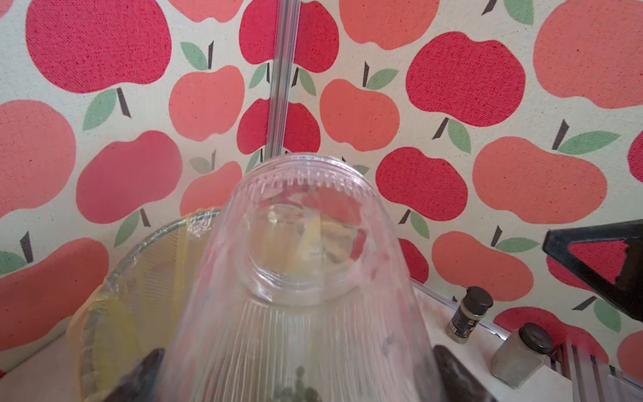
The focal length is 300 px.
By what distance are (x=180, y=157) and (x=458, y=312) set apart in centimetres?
58.4

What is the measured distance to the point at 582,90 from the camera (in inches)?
18.83

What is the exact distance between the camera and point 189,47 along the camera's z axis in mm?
488

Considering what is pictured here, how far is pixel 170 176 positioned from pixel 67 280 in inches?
8.71

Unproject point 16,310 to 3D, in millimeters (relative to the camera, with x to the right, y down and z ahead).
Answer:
(-430, 145, 395)

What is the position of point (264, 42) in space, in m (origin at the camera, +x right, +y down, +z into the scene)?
(-0.126, -0.322, 0.637)

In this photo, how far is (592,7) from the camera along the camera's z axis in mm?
438

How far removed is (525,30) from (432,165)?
0.246 meters

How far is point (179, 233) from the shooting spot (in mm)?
305

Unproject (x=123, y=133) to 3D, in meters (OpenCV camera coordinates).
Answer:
(-0.308, -0.098, 0.440)

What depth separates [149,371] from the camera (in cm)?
8.3

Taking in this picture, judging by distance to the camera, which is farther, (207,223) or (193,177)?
(193,177)

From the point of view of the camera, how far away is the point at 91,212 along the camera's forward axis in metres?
0.441

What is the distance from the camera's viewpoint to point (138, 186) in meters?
0.497

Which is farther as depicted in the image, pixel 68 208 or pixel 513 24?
pixel 513 24

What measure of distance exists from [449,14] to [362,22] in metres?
0.154

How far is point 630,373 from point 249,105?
886 mm

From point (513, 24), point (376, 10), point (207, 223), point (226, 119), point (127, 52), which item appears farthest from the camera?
point (226, 119)

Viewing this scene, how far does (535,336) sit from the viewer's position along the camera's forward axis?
0.505m

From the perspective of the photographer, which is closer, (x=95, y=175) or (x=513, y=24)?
(x=95, y=175)

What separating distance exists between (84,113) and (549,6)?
2.200ft

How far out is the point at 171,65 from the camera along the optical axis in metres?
0.472

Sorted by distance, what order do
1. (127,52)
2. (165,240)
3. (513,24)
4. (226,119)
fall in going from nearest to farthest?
1. (165,240)
2. (127,52)
3. (513,24)
4. (226,119)
